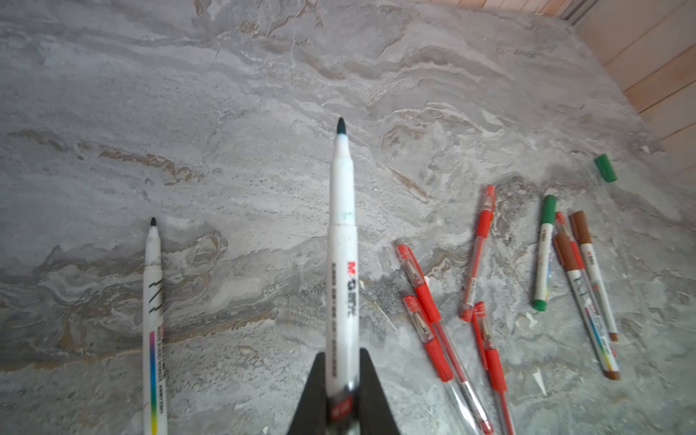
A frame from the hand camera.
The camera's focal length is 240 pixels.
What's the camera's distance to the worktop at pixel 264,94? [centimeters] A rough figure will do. Estimated at 24 cm.
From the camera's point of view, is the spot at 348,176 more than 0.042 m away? yes
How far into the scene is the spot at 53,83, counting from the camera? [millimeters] The depth is 186 mm.
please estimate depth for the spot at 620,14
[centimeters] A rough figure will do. Roughly 51 cm.
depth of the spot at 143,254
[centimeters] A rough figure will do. The depth is 17 cm.
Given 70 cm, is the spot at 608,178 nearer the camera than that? yes
